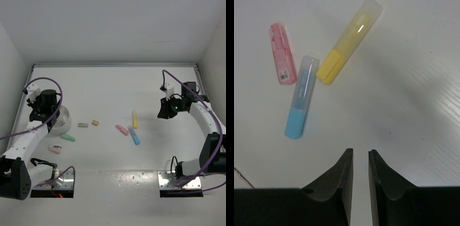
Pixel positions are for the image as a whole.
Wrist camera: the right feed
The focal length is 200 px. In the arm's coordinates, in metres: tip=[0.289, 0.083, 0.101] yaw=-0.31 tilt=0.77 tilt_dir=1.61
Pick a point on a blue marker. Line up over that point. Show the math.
Blue marker: at (300, 97)
Where the gripper would land: (389, 129)
Gap right in the picture ~ -0.122 m
Gap up in the picture ~ 0.043 m
Picture right, in the arm's axes = (cos(yaw), sin(yaw)) = (cos(-0.31), sin(-0.31)) = (0.952, -0.305)
Picture up, in the arm's axes = (-sin(yaw), cos(yaw)) = (0.305, 0.952)
Move = gap right * picture right + gap up * picture up = -0.122 * (0.952, -0.305) + 0.043 * (0.305, 0.952) = (-0.103, 0.078) m
Target = tip + move = (0.289, 0.083) + (-0.103, 0.078) = (0.186, 0.161) m
Distance to move = sqrt((-0.103)**2 + 0.078**2) = 0.129 m
Lined up to begin with (within 0.02 m)? 0.129 >= 0.02, so no
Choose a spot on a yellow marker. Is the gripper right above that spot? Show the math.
Yellow marker: at (348, 42)
Where the gripper would land: (389, 129)
Gap right in the picture ~ -0.050 m
Gap up in the picture ~ 0.109 m
Picture right, in the arm's axes = (cos(yaw), sin(yaw)) = (cos(-0.31), sin(-0.31)) = (0.952, -0.305)
Picture up, in the arm's axes = (-sin(yaw), cos(yaw)) = (0.305, 0.952)
Move = gap right * picture right + gap up * picture up = -0.050 * (0.952, -0.305) + 0.109 * (0.305, 0.952) = (-0.014, 0.119) m
Target = tip + move = (0.289, 0.083) + (-0.014, 0.119) = (0.275, 0.202) m
Distance to move = sqrt((-0.014)**2 + 0.119**2) = 0.120 m
Lined up (within 0.02 m)? 0.120 >= 0.02, so no
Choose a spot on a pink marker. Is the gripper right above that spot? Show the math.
Pink marker: at (281, 60)
Where the gripper would land: (389, 129)
Gap right in the picture ~ -0.150 m
Gap up in the picture ~ 0.094 m
Picture right, in the arm's axes = (cos(yaw), sin(yaw)) = (cos(-0.31), sin(-0.31)) = (0.952, -0.305)
Picture up, in the arm's axes = (-sin(yaw), cos(yaw)) = (0.305, 0.952)
Move = gap right * picture right + gap up * picture up = -0.150 * (0.952, -0.305) + 0.094 * (0.305, 0.952) = (-0.114, 0.135) m
Target = tip + move = (0.289, 0.083) + (-0.114, 0.135) = (0.175, 0.218) m
Distance to move = sqrt((-0.114)**2 + 0.135**2) = 0.177 m
Lined up (within 0.02 m)? 0.177 >= 0.02, so no
